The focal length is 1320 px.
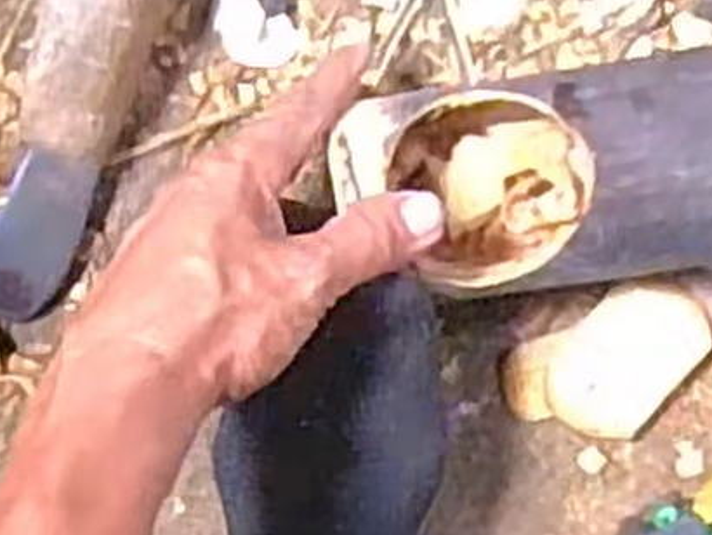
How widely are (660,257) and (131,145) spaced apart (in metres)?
0.213

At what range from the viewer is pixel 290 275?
425mm

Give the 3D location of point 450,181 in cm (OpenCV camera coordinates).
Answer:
(3.6, -3.4, 51.8)

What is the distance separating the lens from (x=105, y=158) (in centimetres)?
52.8

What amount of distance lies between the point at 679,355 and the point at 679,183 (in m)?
0.103

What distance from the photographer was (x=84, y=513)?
14.04 inches

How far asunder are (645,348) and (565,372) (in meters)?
0.034

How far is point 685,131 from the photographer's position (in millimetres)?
471

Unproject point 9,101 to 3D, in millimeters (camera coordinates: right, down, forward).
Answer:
(-143, -69, 535)

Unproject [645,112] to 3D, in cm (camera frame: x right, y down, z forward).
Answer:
(10.1, -5.5, 47.6)

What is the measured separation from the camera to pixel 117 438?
375mm

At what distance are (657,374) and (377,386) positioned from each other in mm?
132

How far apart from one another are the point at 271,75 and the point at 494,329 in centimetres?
13.8

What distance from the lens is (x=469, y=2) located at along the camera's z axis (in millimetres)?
536

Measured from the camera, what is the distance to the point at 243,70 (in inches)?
21.11

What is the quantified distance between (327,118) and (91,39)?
0.322 feet

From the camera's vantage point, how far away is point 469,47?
21.25 inches

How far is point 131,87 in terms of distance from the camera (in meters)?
0.517
